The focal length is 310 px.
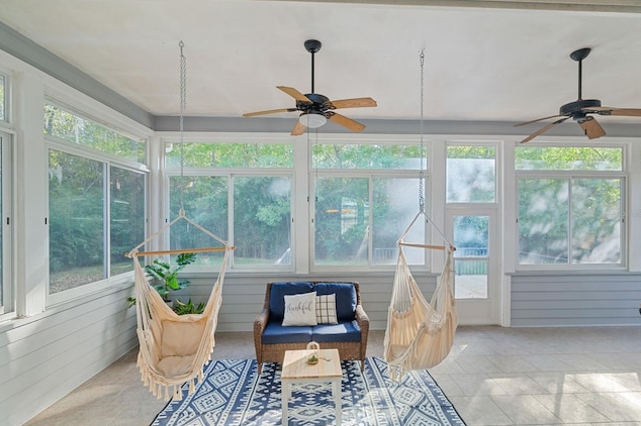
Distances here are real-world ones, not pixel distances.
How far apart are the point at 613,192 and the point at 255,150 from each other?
5.15 meters

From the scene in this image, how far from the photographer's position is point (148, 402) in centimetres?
256

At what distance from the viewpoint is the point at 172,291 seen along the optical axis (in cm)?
414

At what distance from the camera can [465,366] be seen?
3.17m

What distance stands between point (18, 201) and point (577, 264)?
636cm

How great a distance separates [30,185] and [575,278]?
6.25 m

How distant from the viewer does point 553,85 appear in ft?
10.4

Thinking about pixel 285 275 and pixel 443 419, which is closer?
pixel 443 419

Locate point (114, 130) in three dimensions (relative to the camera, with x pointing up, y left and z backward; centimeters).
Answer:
(91, 228, -347)

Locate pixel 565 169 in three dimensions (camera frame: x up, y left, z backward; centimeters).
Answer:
(63, -351, -451)

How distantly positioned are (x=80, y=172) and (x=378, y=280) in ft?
11.7

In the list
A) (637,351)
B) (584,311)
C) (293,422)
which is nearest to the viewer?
(293,422)

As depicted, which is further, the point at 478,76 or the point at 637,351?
the point at 637,351

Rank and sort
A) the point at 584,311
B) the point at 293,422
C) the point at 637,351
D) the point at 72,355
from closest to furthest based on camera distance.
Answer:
the point at 293,422, the point at 72,355, the point at 637,351, the point at 584,311

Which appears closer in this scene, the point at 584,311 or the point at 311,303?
the point at 311,303

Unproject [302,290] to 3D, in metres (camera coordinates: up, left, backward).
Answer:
(-0.89, 0.20, -3.60)

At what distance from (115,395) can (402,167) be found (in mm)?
4034

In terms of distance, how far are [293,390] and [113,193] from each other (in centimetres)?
277

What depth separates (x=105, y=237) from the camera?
3.28m

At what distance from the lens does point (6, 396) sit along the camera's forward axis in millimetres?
2152

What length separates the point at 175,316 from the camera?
102 inches

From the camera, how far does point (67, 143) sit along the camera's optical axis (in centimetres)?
278

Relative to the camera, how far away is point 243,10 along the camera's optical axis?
6.67ft
